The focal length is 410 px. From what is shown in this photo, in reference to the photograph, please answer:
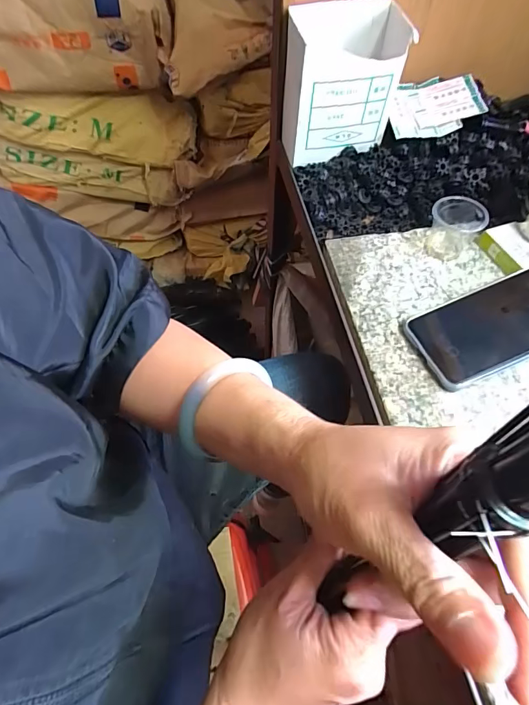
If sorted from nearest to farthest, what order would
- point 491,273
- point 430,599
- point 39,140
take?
point 430,599, point 491,273, point 39,140

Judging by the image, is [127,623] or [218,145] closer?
[127,623]

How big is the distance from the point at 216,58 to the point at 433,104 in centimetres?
50.8

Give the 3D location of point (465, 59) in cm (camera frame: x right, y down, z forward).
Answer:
(26.9, -39.6, 53.8)

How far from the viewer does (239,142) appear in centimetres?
104.9

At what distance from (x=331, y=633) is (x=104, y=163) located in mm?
1108

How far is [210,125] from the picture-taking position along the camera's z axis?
979 mm

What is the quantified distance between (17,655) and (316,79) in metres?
0.521

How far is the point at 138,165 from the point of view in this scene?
39.70 inches

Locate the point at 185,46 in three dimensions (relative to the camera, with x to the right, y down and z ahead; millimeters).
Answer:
(-158, -611, 775)

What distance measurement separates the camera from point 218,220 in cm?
125.1

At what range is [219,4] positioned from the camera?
0.779 meters

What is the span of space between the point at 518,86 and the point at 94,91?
81.4cm

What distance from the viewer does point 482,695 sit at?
0.827 ft

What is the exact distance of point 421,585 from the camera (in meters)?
0.134

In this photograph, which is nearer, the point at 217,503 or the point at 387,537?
the point at 387,537

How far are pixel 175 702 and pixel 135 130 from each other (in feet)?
3.402

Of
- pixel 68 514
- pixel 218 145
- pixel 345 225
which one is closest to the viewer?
pixel 68 514

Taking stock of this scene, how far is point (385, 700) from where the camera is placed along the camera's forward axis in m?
0.802

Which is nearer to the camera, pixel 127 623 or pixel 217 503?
pixel 127 623

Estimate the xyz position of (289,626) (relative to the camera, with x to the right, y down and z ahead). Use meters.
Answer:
(0.012, 0.140, 0.221)

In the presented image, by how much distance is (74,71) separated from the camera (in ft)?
2.619

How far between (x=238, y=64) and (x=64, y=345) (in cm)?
81.7
